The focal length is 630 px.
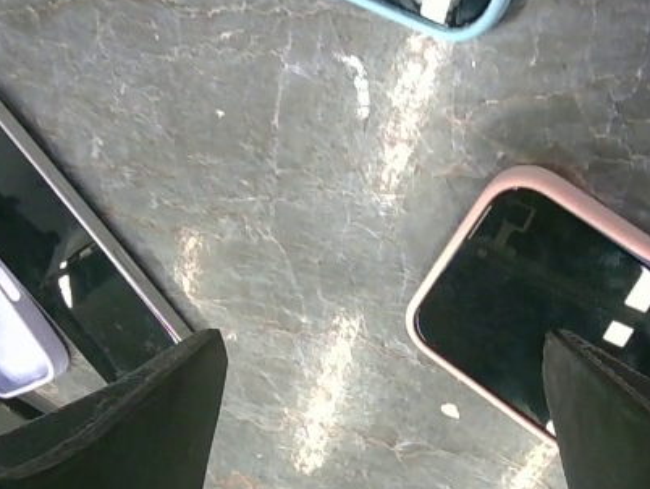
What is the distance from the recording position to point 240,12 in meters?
0.207

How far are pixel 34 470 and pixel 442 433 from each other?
18.7 centimetres

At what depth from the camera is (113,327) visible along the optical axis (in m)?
0.299

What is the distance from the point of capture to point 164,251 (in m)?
0.274

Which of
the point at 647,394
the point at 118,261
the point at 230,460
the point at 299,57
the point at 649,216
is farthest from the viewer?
the point at 230,460

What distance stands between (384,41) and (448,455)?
0.512ft

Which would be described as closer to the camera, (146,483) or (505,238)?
(146,483)

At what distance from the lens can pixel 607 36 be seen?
15.6 centimetres

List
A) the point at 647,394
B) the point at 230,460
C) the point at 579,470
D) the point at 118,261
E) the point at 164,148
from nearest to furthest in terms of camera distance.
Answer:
the point at 647,394, the point at 579,470, the point at 164,148, the point at 118,261, the point at 230,460

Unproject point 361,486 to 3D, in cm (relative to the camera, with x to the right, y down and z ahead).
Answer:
(1.6, 10.6, 27.6)

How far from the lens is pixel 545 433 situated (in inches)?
7.96

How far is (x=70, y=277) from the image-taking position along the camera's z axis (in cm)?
29.8

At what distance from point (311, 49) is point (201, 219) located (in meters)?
0.087

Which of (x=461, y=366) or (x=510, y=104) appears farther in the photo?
(x=461, y=366)

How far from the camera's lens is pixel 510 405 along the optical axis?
0.204 metres

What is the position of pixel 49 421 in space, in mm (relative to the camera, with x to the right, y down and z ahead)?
(-40, 26, 96)

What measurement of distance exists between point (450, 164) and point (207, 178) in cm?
9.7

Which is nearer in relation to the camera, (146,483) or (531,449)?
(146,483)

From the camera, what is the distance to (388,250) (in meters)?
0.217

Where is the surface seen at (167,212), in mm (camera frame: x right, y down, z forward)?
(-63, -13, 262)

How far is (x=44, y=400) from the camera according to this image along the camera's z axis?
380 mm

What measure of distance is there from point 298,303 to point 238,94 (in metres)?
0.081
